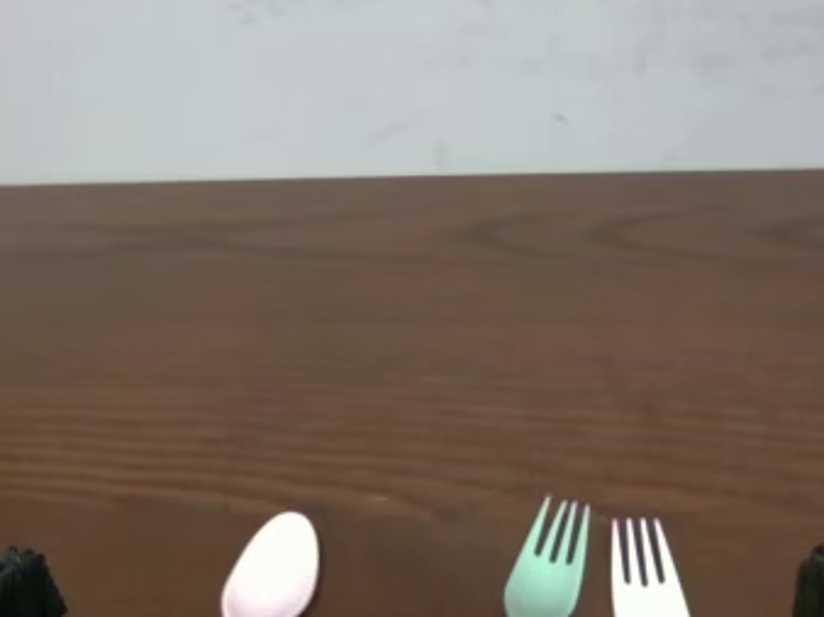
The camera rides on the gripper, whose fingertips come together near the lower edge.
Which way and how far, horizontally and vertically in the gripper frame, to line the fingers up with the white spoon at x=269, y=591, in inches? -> left by 2.1 in / down by 5.8 in
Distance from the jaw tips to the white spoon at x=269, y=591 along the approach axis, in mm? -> 145 mm
